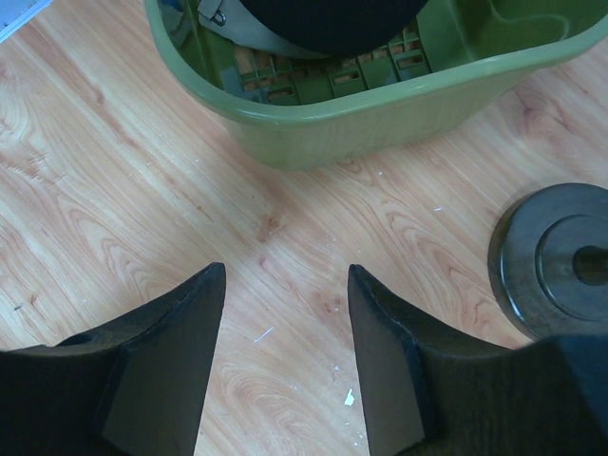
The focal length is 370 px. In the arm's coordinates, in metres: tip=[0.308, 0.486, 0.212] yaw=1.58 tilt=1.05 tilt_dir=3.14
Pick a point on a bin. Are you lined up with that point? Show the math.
Bin: at (307, 114)
Where the gripper would land, going straight down: (288, 286)
Gap right in the picture ≈ 0.010 m
Gap up in the picture ≈ 0.079 m
Picture right, in the arm's axes = (cos(yaw), sin(yaw)) = (cos(1.58), sin(1.58)) = (-0.009, 1.000)
Picture up, in the arm's axes = (-sin(yaw), cos(yaw)) = (-1.000, -0.009)
Move = gap right × picture right + gap up × picture up = 0.010 × (-0.009, 1.000) + 0.079 × (-1.000, -0.009) = (-0.079, 0.009) m
Target = tip + move = (0.308, 0.486) + (-0.079, 0.009) = (0.229, 0.495) m
Distance to move = √((-0.079)² + 0.009²) = 0.080 m
Lined up (within 0.02 m)? 0.080 ≥ 0.02, so no
